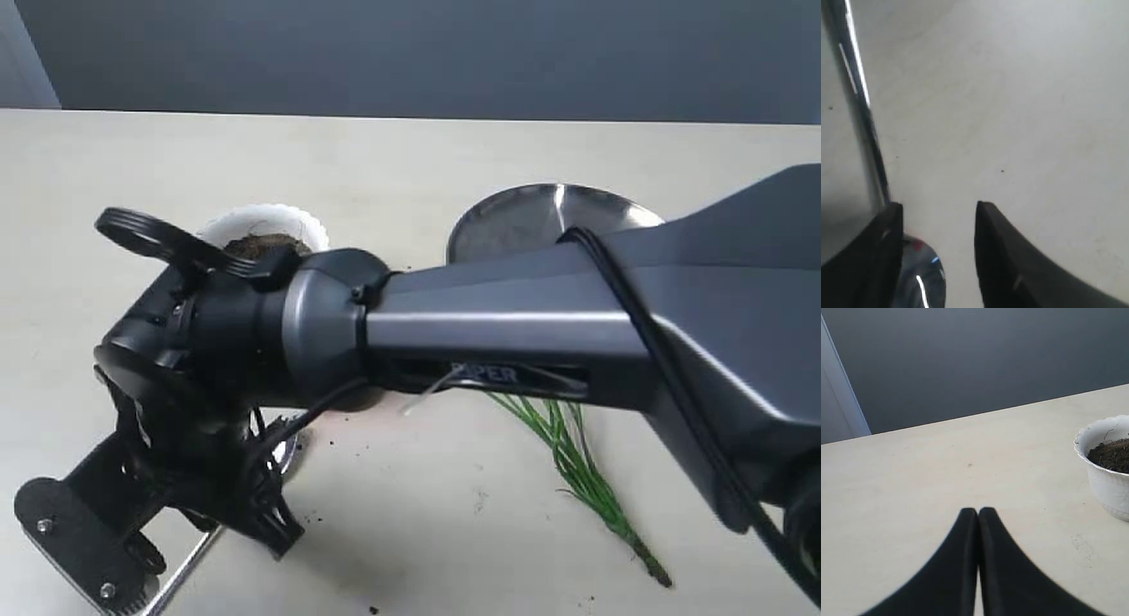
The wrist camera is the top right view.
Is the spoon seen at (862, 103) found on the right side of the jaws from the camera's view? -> No
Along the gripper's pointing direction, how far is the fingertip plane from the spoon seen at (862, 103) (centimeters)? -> Something like 3.1 cm.
